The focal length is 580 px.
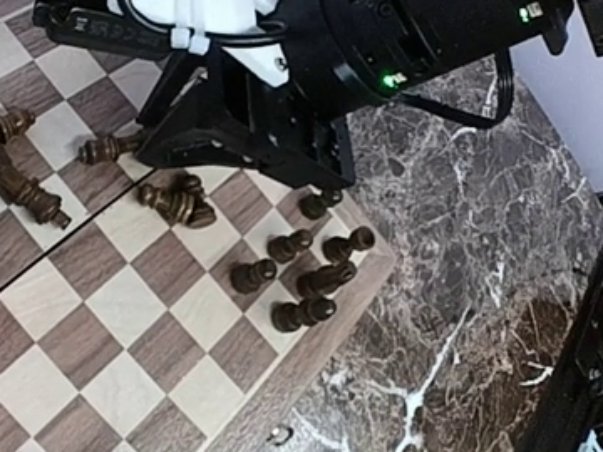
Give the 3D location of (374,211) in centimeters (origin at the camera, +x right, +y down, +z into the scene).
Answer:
(5.3, -1.0, 41.5)

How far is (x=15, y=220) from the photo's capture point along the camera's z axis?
24.5 cm

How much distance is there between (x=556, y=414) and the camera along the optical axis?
0.468 metres

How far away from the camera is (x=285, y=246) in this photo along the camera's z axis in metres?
0.315

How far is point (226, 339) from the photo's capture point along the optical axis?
0.953 ft

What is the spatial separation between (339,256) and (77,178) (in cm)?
15.6

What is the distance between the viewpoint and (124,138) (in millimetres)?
289

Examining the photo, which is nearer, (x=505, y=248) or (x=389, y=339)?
(x=389, y=339)

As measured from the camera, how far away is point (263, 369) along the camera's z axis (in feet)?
0.976

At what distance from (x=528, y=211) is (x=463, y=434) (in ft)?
0.792

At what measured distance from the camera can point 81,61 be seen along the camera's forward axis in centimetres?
29.1

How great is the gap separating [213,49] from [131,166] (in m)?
0.102

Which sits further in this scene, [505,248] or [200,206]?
[505,248]

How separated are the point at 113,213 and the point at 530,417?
0.376 metres

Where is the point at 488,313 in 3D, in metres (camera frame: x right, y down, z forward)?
(0.154, 0.073, 0.454)

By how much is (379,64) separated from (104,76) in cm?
16.4

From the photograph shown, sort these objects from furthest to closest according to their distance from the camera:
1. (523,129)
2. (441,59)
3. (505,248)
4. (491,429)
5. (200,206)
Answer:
1. (523,129)
2. (505,248)
3. (491,429)
4. (200,206)
5. (441,59)

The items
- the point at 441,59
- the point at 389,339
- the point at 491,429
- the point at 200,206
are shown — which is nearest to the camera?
the point at 441,59

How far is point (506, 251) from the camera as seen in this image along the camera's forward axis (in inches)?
19.55

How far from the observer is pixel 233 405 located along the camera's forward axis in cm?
28.1

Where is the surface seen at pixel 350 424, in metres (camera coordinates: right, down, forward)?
(0.032, 0.124, 0.346)

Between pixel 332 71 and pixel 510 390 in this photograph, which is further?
pixel 510 390

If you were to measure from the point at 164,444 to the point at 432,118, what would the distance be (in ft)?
1.184
